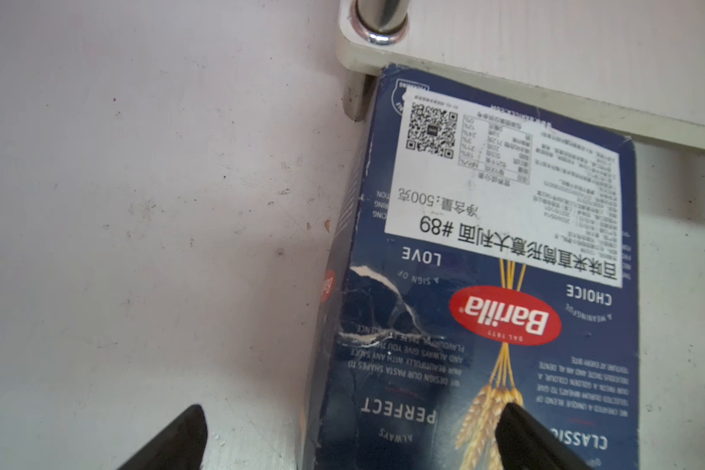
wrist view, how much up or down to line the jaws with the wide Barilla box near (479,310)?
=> It's 1.5 cm up.
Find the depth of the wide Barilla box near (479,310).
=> It's roughly 12.1 cm from the lens.
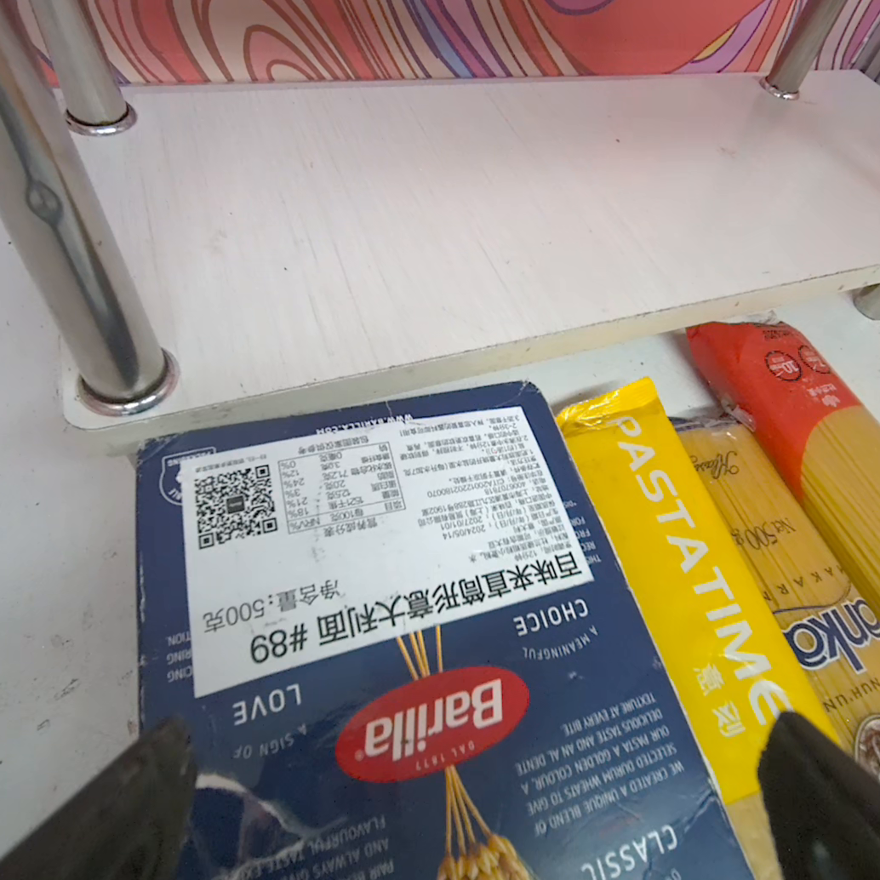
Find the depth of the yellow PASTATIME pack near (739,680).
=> It's roughly 20.6 cm from the lens.
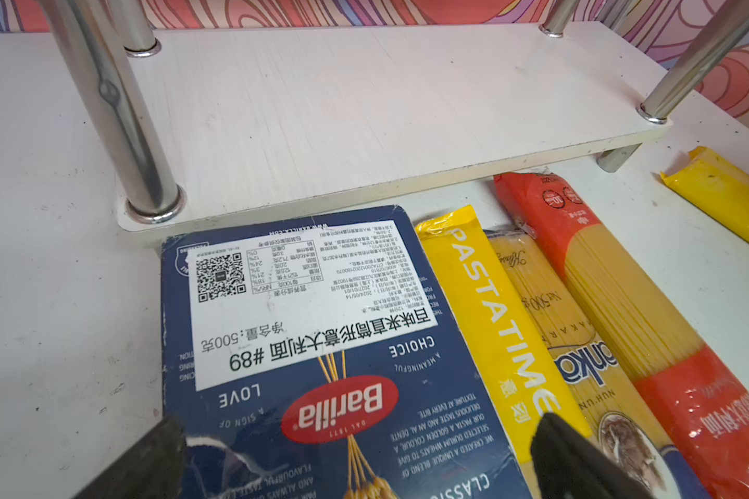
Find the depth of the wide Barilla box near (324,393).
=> It's roughly 15.2 cm from the lens.
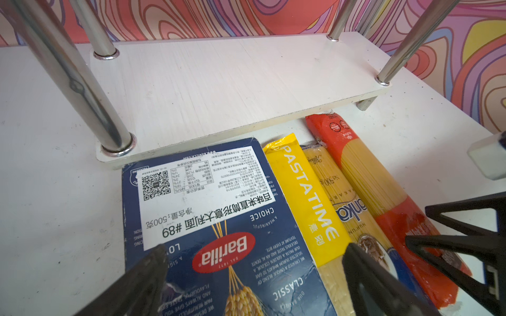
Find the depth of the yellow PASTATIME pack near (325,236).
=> It's roughly 20.1 cm from the lens.
